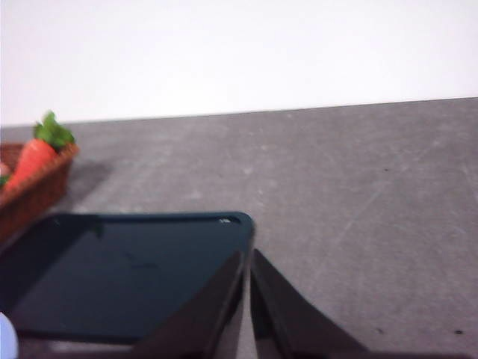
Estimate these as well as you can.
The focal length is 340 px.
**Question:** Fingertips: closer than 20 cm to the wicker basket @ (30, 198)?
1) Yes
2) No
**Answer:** 2

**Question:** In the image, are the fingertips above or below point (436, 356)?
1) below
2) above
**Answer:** 2

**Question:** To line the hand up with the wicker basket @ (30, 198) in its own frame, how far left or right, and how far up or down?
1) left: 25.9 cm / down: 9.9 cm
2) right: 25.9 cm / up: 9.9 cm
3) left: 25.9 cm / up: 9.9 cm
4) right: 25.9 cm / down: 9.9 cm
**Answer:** 1

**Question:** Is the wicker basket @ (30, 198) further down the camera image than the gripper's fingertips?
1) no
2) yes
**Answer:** 1

